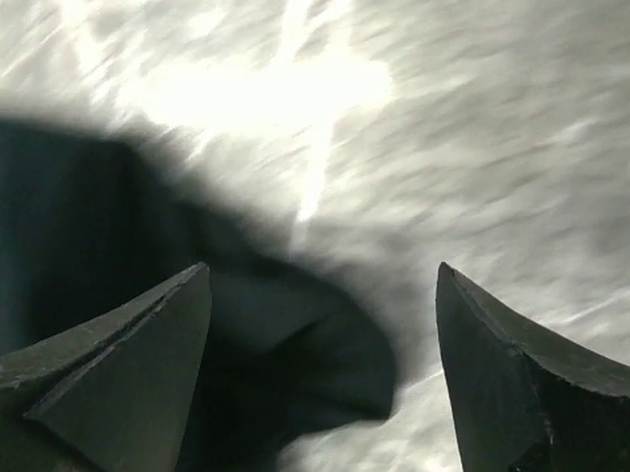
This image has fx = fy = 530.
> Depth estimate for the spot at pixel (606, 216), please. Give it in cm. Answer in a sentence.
Its depth is about 18.8 cm.
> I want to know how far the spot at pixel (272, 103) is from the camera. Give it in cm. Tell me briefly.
Around 22.2 cm.
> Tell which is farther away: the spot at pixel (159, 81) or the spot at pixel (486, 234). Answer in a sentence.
That's the spot at pixel (159, 81).
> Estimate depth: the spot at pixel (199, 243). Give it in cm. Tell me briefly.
23.9 cm.
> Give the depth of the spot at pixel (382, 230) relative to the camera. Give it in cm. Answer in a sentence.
It's 21.9 cm away.
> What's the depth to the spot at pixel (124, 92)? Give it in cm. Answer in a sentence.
Its depth is about 24.6 cm.
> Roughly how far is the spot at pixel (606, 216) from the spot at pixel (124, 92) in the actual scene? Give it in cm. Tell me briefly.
Just about 21.4 cm.
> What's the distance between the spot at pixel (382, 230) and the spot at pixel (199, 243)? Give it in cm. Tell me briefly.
About 8.3 cm.
